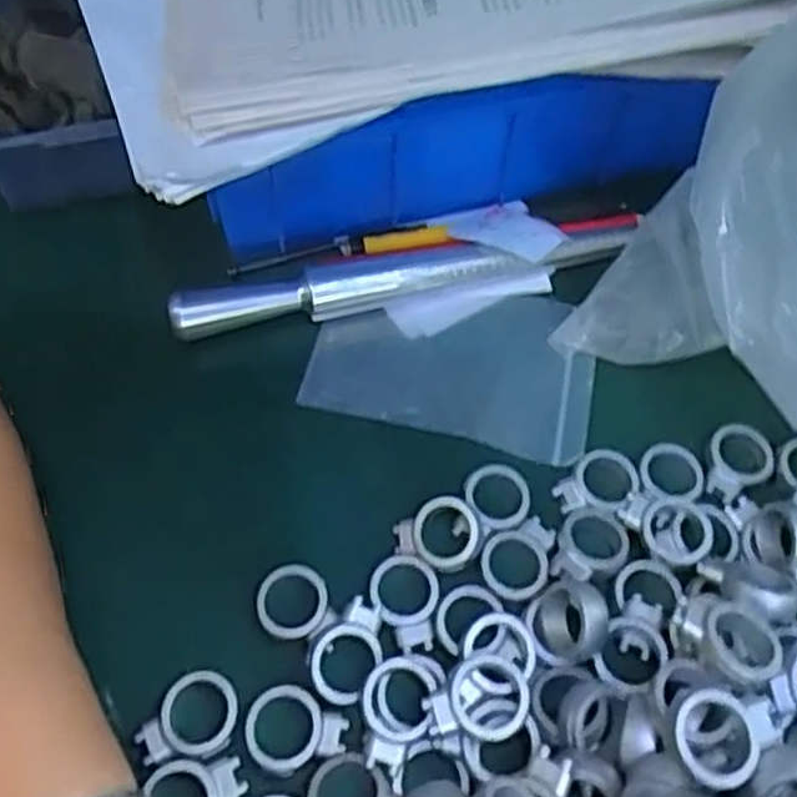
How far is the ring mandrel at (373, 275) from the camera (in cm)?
39.8
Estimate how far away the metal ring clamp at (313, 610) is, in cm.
31.4
